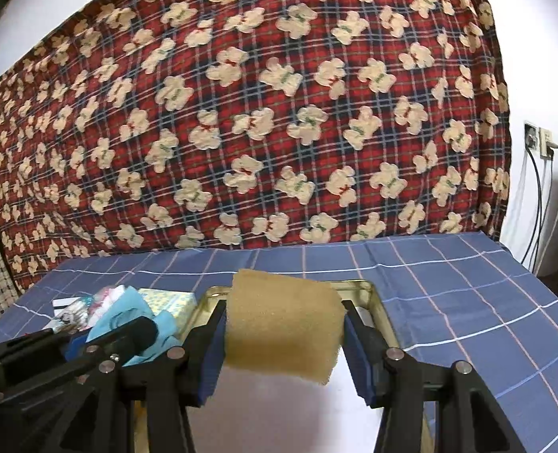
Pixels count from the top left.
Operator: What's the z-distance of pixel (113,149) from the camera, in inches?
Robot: roughly 16.3 in
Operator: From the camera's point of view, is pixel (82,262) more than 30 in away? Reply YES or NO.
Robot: NO
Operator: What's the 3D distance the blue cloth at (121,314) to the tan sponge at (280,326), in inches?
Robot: roughly 3.9 in
